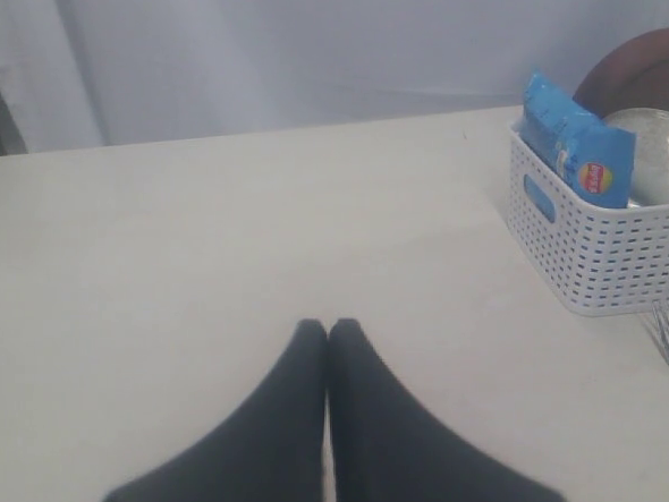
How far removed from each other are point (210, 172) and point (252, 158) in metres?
0.050

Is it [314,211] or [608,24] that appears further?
[608,24]

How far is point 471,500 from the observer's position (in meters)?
0.055

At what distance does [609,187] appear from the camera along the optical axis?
32.1 centimetres

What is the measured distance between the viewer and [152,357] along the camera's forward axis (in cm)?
37.0

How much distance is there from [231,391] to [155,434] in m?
0.048

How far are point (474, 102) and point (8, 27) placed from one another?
74.0 centimetres

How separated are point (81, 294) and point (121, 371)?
96mm

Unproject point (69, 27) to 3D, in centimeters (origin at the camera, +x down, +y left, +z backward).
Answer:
(-31.4, 37.1, -77.3)

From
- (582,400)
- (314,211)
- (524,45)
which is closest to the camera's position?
(582,400)

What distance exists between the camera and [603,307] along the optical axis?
370mm

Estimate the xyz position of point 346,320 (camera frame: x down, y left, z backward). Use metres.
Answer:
(0.048, -0.008, -0.389)

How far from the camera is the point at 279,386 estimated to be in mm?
86

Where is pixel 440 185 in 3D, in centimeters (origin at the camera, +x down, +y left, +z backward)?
(-6.4, -10.2, -53.6)

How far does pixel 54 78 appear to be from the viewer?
810 mm

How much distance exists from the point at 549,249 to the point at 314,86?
634 mm

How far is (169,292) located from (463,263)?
0.739 ft

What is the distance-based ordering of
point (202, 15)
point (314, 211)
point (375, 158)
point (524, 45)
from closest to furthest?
point (314, 211) → point (375, 158) → point (202, 15) → point (524, 45)

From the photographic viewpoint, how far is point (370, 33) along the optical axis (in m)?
0.896

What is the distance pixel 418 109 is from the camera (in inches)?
38.88

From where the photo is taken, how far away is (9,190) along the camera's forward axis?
562 millimetres

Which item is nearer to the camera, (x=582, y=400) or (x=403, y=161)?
(x=582, y=400)

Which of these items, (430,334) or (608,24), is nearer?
(430,334)
